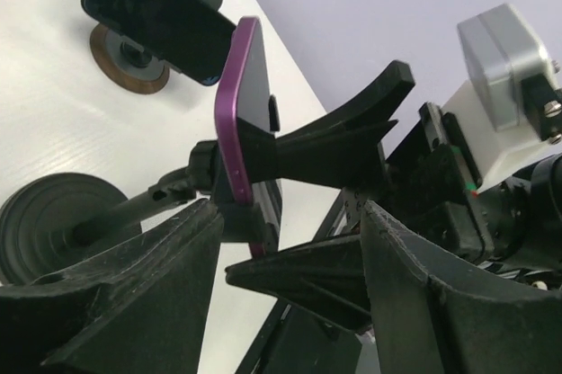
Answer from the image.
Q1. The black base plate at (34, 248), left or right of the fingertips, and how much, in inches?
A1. left 7.8

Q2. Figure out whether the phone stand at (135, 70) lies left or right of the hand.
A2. left

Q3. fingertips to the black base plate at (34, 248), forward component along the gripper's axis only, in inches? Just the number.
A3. 2.0

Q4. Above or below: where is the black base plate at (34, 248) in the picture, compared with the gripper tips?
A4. below

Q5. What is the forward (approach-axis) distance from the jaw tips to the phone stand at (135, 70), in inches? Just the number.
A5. 10.5

